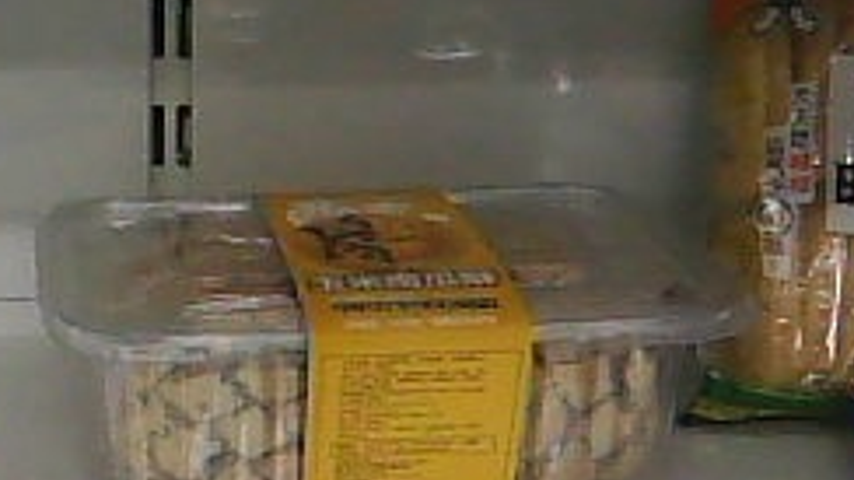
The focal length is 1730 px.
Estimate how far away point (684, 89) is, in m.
0.733
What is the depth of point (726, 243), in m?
0.692
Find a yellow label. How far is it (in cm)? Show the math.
Location: (421, 324)
Opposite edges: (310, 375), (529, 352)
Size in pixels = sqrt((529 - 310)^2 + (375 - 352)^2) = 220 px
Real size ≈ 7.1 cm
Distance = focal length * real size / size in pixels = 1730 * 7.1 / 220 = 55.8 cm
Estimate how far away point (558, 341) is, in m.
0.556
